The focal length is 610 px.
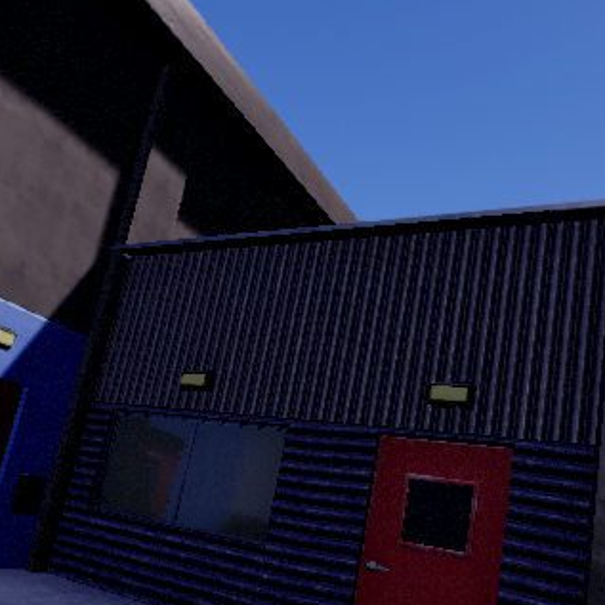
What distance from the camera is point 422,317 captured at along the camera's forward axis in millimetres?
7148

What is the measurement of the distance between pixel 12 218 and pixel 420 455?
6.27m

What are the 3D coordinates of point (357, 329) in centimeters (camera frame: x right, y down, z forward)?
(69, 38, 751)

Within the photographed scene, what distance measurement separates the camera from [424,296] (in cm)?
725

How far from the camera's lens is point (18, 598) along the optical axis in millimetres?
6238

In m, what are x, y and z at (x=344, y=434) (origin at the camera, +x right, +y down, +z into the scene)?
(0.50, 1.58, 7.01)

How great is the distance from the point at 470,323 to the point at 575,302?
1.08m

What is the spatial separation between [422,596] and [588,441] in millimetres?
2274

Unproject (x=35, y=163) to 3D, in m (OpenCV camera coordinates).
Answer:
(-3.73, -1.87, 8.95)

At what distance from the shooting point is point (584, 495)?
5.56 meters

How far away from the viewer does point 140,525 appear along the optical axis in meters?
7.88

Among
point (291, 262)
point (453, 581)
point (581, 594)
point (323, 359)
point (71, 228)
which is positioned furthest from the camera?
point (71, 228)

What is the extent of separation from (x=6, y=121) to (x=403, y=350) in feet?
20.0

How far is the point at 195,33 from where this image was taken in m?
11.0

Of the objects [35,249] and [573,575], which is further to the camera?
[35,249]

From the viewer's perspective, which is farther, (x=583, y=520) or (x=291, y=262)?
(x=291, y=262)

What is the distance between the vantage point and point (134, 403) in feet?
28.9

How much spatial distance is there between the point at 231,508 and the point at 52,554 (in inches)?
121

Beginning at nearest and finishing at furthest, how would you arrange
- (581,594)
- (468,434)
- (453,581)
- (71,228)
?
1. (581,594)
2. (453,581)
3. (468,434)
4. (71,228)

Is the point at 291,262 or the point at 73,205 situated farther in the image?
the point at 73,205

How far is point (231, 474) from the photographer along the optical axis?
7.67 meters

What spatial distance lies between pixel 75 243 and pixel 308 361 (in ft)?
13.9

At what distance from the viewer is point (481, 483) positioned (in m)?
6.13
